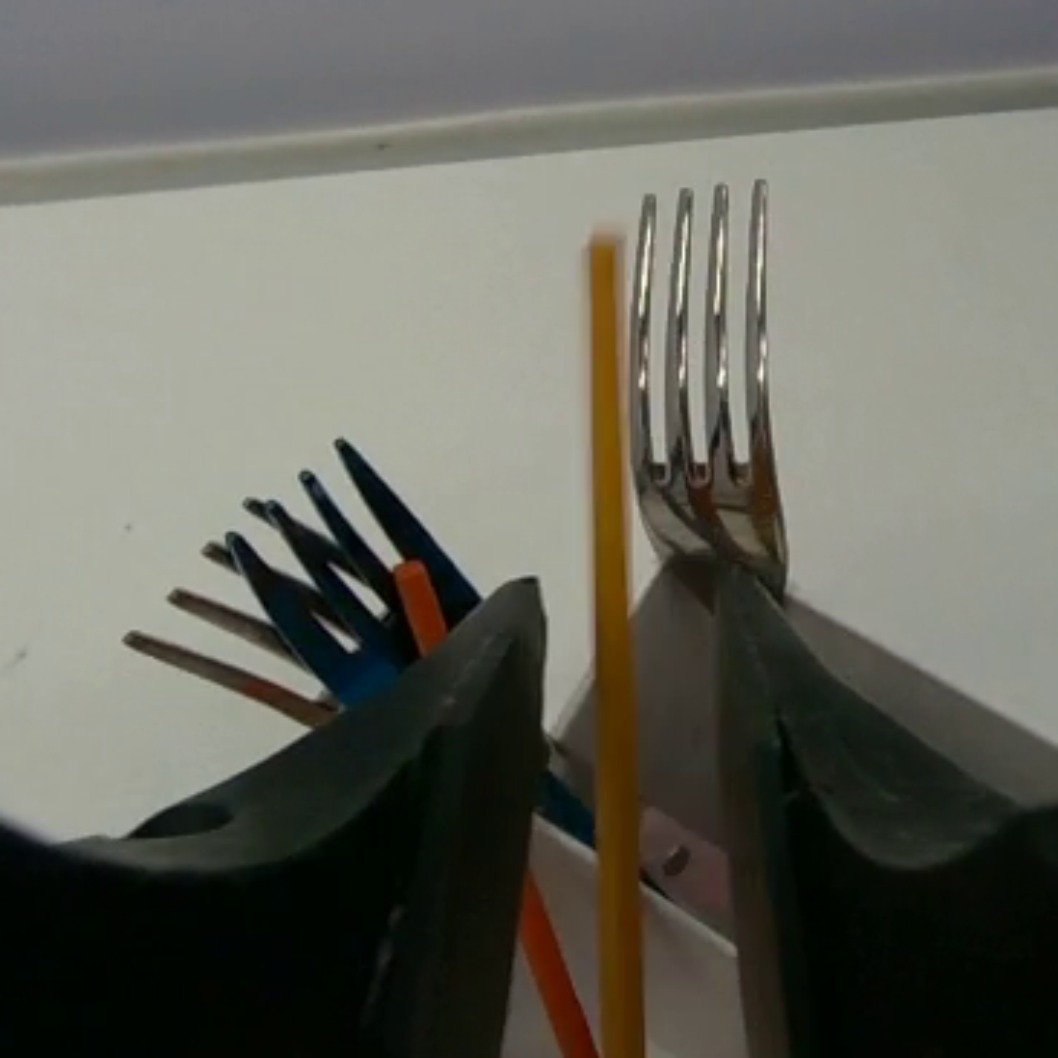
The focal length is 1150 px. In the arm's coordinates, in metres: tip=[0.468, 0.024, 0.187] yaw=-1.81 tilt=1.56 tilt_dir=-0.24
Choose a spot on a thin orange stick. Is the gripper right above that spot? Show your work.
Thin orange stick: pixel (542, 952)
Where the gripper would land: (620, 957)
Gap right in the image ≈ -0.012 m
Gap up in the image ≈ -0.031 m
Image right, in the arm's axes = (cos(yaw), sin(yaw)) = (cos(-1.81), sin(-1.81)) = (-0.237, -0.972)
Image up, in the arm's axes = (-sin(yaw), cos(yaw)) = (0.972, -0.237)
Move = gap right × image right + gap up × image up = -0.012 × (-0.237, -0.972) + (-0.031) × (0.972, -0.237) = (-0.027, 0.019) m
Goal = tip + move = (0.468, 0.024) + (-0.027, 0.019) = (0.441, 0.043) m
Distance to move = √((-0.027)² + 0.019²) = 0.033 m
Lined up (within 0.02 m)? 0.033 ≥ 0.02, so no
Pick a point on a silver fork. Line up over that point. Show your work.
Silver fork: pixel (709, 504)
Where the gripper would land: (620, 957)
Gap right in the image ≈ 0.012 m
Gap up in the image ≈ 0.020 m
Image right, in the arm's axes = (cos(yaw), sin(yaw)) = (cos(-1.81), sin(-1.81)) = (-0.237, -0.972)
Image up, in the arm's axes = (-sin(yaw), cos(yaw)) = (0.972, -0.237)
Move = gap right × image right + gap up × image up = 0.012 × (-0.237, -0.972) + 0.020 × (0.972, -0.237) = (0.017, -0.016) m
Goal = tip + move = (0.468, 0.024) + (0.017, -0.016) = (0.485, 0.008) m
Distance to move = √(0.017² + (-0.016)²) = 0.023 m
Lined up to begin with (within 0.02 m)? 0.023 ≥ 0.02, so no
